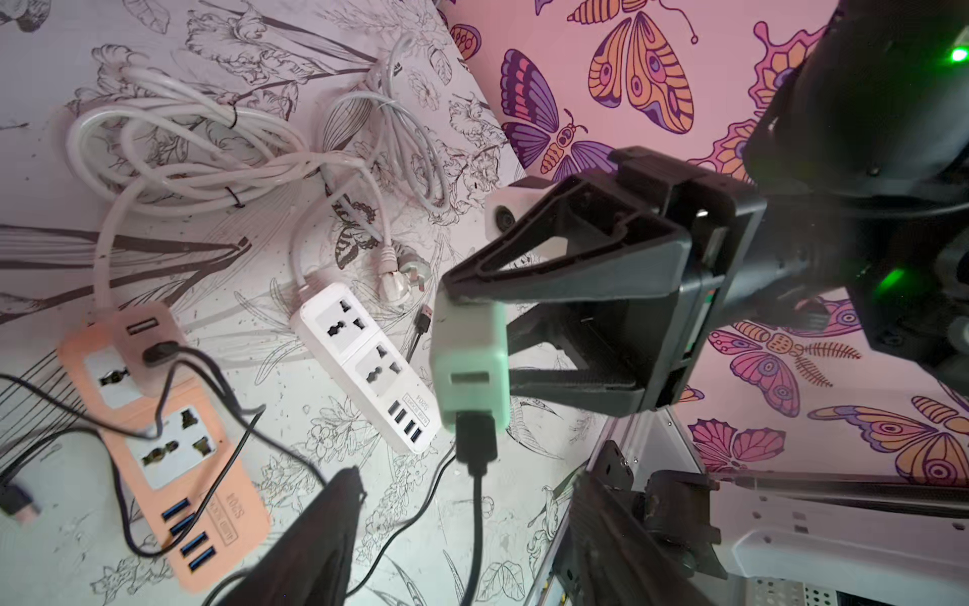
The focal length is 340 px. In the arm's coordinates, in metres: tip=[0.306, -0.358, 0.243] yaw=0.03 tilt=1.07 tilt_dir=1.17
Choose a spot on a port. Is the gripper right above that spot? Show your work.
Port: at (179, 506)
Going straight down, the gripper lands at: (285, 479)
Offset right in the picture ~ -0.061 m
Offset up in the picture ~ -0.013 m
Picture right, in the arm's axes = (cos(yaw), sin(yaw)) = (cos(0.03), sin(0.03)) = (1.000, 0.030)
Picture up, in the arm's axes = (-sin(yaw), cos(yaw)) = (-0.030, 1.000)
Move = offset right * picture right + offset up * picture up = -0.061 * (1.000, 0.030) + (-0.013) * (-0.030, 1.000) = (-0.061, -0.015) m
New position = tip + move = (0.306, -0.358) + (-0.061, -0.015) = (0.245, -0.373) m
Distance to move = sqrt((-0.061)**2 + (-0.015)**2) = 0.063 m
Lined up (within 0.02 m)? 0.063 >= 0.02, so no
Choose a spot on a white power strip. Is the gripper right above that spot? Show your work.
White power strip: at (334, 326)
Going straight down, the gripper lands at: (285, 479)
Offset right in the picture ~ 0.008 m
Offset up in the picture ~ 0.108 m
Picture right, in the arm's axes = (cos(yaw), sin(yaw)) = (cos(0.03), sin(0.03)) = (1.000, 0.030)
Picture up, in the arm's axes = (-sin(yaw), cos(yaw)) = (-0.030, 1.000)
Move = offset right * picture right + offset up * picture up = 0.008 * (1.000, 0.030) + 0.108 * (-0.030, 1.000) = (0.005, 0.108) m
New position = tip + move = (0.306, -0.358) + (0.005, 0.108) = (0.311, -0.250) m
Distance to move = sqrt(0.005**2 + 0.108**2) = 0.108 m
Lined up (within 0.02 m)? 0.108 >= 0.02, so no
